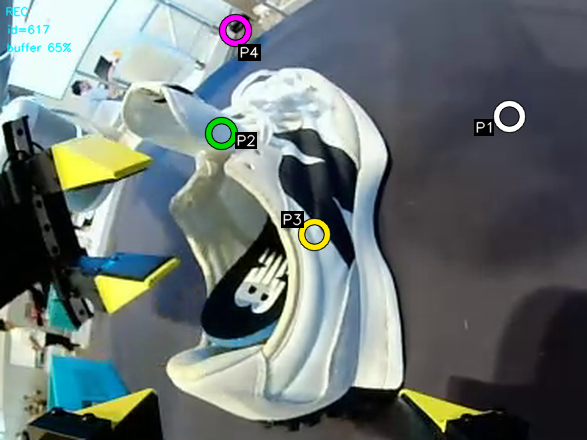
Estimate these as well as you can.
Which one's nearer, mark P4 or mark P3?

mark P3

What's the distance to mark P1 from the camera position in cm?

about 17.3 cm

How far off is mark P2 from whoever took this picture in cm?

about 18.0 cm

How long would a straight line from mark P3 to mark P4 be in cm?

about 368.6 cm

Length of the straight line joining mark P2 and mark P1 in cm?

about 17.9 cm

